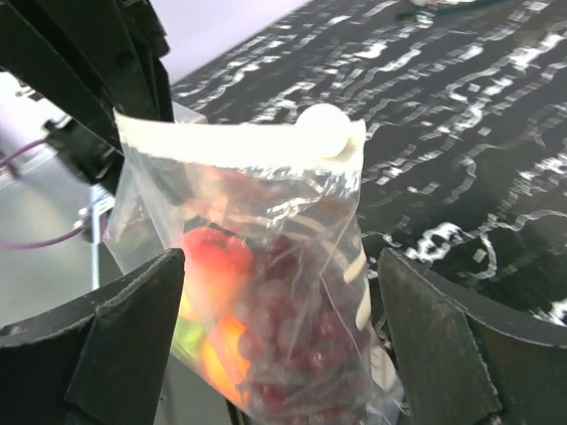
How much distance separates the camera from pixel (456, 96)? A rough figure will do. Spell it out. Forty-three centimetres
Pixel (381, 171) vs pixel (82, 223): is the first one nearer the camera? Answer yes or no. Yes
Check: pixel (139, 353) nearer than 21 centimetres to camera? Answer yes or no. Yes
